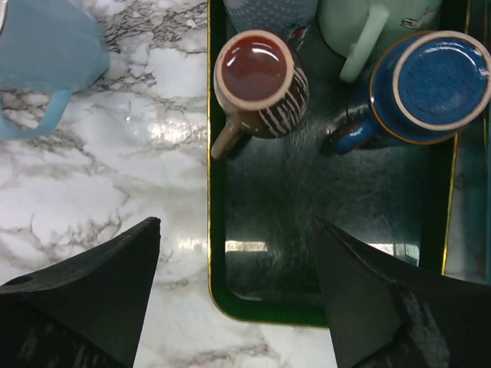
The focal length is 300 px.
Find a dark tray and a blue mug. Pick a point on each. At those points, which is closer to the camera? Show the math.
Dark tray: at (386, 195), depth ≈ 24.1 cm
Blue mug: at (426, 88), depth ≈ 15.6 cm
Comparison: 15.6 < 24.1
Closer to the camera: blue mug
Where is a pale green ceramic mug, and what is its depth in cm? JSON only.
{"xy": [358, 28], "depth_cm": 19.4}
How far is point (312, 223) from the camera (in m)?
0.252
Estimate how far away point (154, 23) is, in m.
0.252
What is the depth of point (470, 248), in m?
0.239
